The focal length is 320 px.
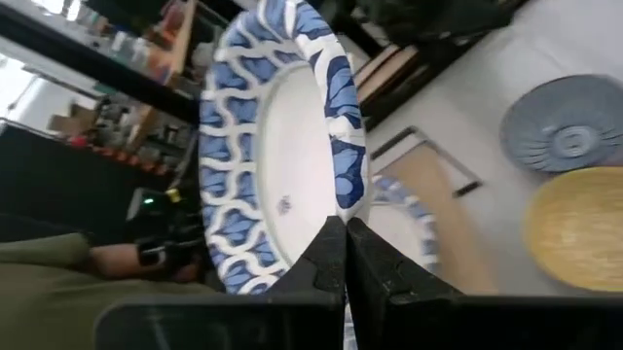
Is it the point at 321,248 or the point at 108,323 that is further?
the point at 321,248

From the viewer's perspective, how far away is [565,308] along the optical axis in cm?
3.4

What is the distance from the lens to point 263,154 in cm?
20.9

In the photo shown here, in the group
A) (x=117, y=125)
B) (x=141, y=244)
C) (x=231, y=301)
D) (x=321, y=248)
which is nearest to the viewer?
(x=231, y=301)

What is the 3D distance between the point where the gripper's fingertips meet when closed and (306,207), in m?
0.065

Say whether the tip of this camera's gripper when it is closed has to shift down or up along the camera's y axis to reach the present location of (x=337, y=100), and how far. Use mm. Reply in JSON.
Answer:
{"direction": "up", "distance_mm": 45}

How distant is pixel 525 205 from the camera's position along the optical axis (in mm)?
402

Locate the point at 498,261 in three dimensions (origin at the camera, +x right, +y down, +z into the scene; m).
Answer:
(0.240, 0.109, 0.403)

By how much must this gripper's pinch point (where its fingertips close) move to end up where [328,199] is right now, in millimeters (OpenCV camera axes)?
(-3, -7, 49)

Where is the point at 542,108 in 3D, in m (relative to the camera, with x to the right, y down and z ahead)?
(0.289, -0.086, 0.392)

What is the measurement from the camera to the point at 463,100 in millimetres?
530

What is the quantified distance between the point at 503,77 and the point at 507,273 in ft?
0.983

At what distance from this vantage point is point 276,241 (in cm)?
19.3

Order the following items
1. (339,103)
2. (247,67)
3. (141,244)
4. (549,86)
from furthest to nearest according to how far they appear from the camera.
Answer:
(141,244) > (549,86) > (247,67) > (339,103)

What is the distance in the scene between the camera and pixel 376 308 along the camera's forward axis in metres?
0.066

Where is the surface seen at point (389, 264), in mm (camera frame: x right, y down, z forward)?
(17, 20, 70)

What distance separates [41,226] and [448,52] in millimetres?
2540

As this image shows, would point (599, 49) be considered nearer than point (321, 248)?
No

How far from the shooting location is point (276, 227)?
0.643ft

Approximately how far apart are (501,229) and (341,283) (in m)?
0.430

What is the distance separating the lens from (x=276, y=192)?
0.198 metres

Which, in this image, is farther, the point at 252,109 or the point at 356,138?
the point at 252,109

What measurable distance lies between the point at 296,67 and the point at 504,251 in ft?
1.227

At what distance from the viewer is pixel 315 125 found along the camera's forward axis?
16.9 centimetres

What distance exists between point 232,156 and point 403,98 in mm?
493

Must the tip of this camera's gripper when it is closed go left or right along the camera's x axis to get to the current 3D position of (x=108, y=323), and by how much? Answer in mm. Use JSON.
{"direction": "left", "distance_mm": 33}

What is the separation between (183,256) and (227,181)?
18.11 inches
